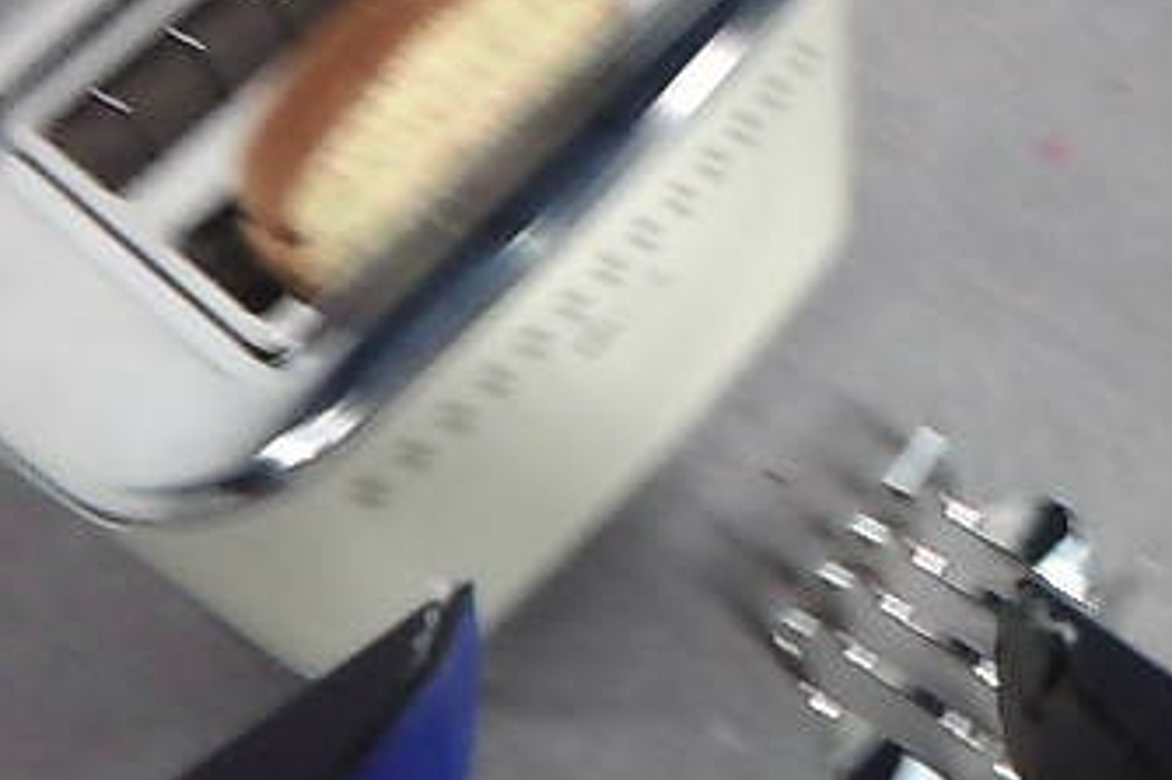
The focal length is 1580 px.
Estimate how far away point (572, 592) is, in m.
0.518
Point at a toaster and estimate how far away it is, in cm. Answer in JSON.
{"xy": [400, 438], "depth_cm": 37.4}
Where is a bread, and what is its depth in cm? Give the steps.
Location: (470, 33)
Opposite edges: (332, 12), (494, 156)
Apparent span = sqrt((494 - 332)^2 + (156 - 12)^2) = 217 px
Real span ≈ 5.0 cm
Distance = focal length * real span / apparent span = 1580 * 5.0 / 217 = 36.4 cm
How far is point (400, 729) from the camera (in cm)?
10.6
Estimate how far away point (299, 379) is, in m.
0.358
